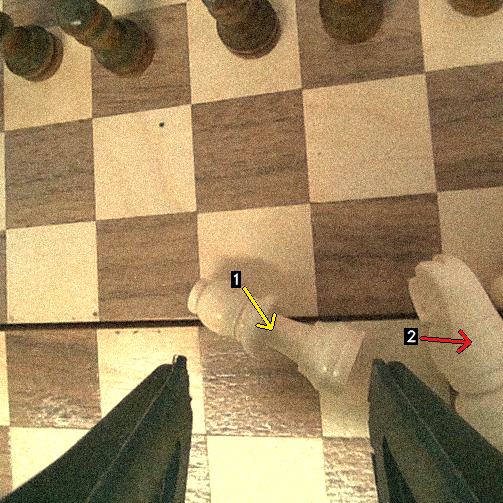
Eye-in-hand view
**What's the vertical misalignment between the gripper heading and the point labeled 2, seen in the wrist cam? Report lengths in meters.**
0.006 metres up

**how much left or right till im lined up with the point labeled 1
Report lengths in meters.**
0.002 metres left

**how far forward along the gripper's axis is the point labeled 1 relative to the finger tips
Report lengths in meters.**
approx. 0.020 metres

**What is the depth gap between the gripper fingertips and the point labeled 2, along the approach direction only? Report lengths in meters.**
approx. 0.007 metres

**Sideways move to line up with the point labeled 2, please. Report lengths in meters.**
0.039 metres right

